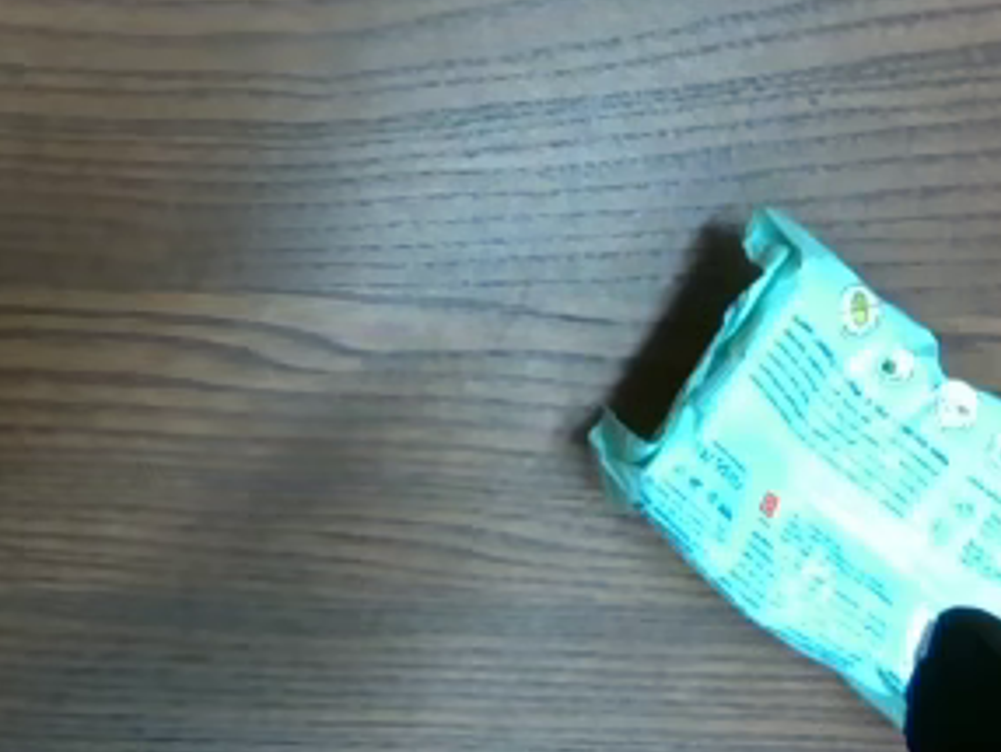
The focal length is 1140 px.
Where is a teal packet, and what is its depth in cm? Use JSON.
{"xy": [862, 494], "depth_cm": 25.0}
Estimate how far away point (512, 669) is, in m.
0.270
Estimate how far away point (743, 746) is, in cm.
27.3
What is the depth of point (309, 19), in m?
0.267
